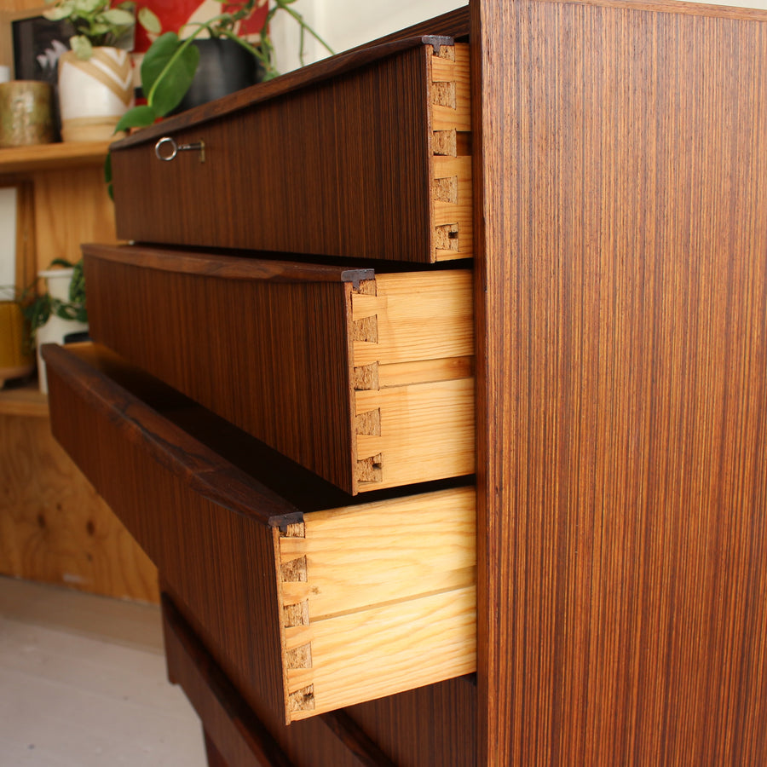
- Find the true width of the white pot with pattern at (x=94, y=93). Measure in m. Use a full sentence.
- The real width of the white pot with pattern at (x=94, y=93) is roughly 0.15 m.
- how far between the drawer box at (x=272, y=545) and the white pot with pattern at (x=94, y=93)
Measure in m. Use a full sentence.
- The estimated distance from the white pot with pattern at (x=94, y=93) to the drawer box at (x=272, y=545) is 1.68 m.
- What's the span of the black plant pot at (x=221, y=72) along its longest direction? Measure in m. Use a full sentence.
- At full length, the black plant pot at (x=221, y=72) measures close to 0.16 m.
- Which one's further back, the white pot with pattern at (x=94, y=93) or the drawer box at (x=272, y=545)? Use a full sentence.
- Of the pair the white pot with pattern at (x=94, y=93) and the drawer box at (x=272, y=545), the one farther out is the white pot with pattern.
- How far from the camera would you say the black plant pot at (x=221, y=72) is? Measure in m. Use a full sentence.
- From the lens, the black plant pot at (x=221, y=72) is about 2.15 m away.
